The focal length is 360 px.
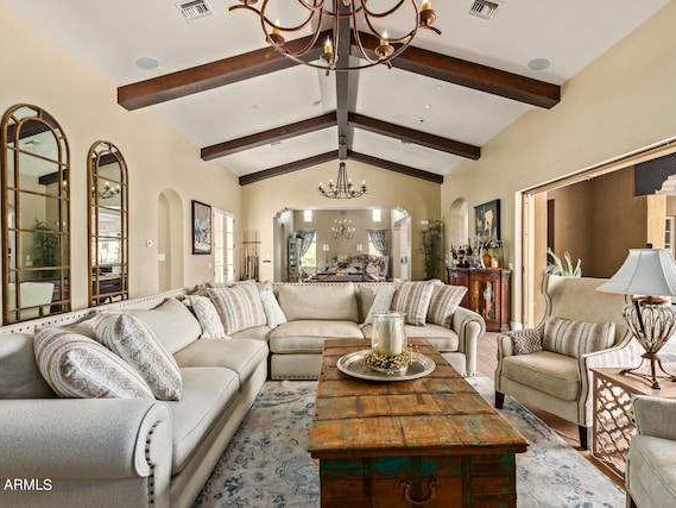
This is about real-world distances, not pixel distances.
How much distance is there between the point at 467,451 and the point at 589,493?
1.07 metres

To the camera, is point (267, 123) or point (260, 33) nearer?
point (260, 33)

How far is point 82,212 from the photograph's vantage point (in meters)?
3.40

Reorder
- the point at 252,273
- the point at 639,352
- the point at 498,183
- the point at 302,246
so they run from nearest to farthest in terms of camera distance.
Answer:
1. the point at 639,352
2. the point at 498,183
3. the point at 252,273
4. the point at 302,246

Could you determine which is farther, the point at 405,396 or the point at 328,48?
the point at 328,48

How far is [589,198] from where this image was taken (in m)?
7.20

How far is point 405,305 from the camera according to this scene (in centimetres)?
365

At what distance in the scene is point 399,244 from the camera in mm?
12644

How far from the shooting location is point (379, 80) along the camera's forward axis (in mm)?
4699

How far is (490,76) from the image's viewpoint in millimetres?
3818

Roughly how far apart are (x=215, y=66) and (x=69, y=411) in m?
3.57

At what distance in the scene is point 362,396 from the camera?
5.51 ft

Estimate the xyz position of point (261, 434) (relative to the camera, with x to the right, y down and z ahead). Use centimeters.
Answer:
(-50, 120, 241)

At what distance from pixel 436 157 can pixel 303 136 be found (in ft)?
9.16

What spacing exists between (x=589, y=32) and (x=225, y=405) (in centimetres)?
403

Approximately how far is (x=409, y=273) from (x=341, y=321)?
543 cm

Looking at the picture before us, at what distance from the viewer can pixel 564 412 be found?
224 centimetres

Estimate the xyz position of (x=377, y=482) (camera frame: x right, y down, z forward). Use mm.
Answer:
(142, 824, 1296)

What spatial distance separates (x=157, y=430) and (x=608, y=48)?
4390 mm

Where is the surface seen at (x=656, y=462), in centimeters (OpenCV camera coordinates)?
(112, 73, 124)

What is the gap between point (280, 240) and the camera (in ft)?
40.1

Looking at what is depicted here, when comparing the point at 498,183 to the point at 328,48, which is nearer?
the point at 328,48

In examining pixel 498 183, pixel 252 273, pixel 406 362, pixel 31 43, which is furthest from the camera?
pixel 252 273
